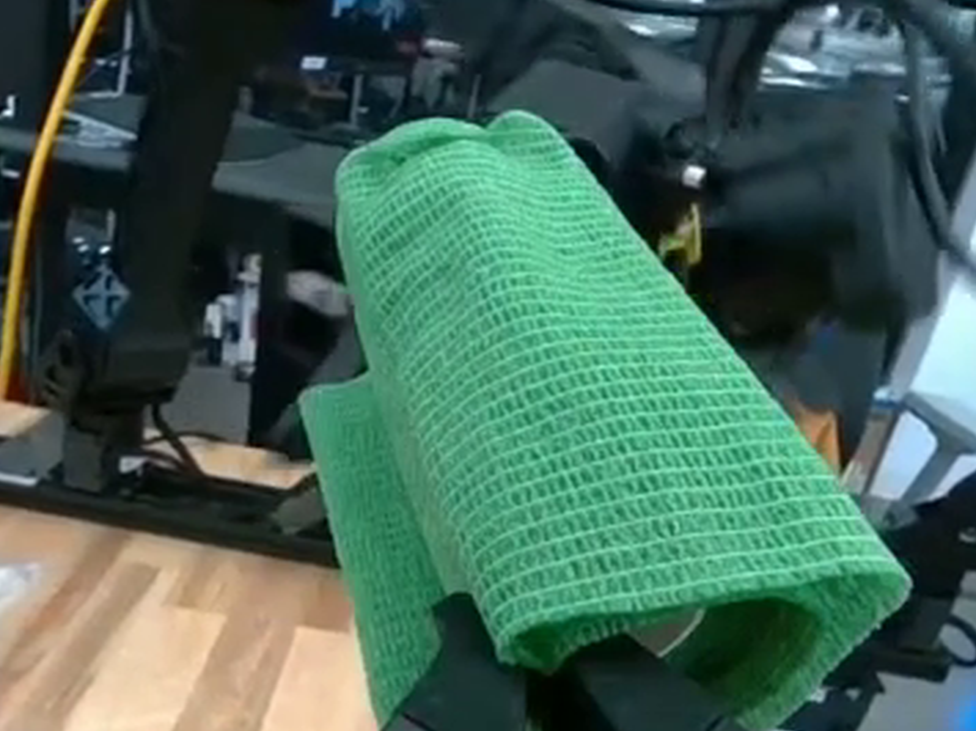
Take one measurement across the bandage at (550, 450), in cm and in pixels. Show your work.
True span ≈ 6.3 cm
Edge pixels: (356, 608), (708, 322)
Span in the image = √((708 - 356)² + (608 - 322)²) = 454 px
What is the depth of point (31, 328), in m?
1.07
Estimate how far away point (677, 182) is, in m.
0.27
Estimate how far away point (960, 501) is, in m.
0.59
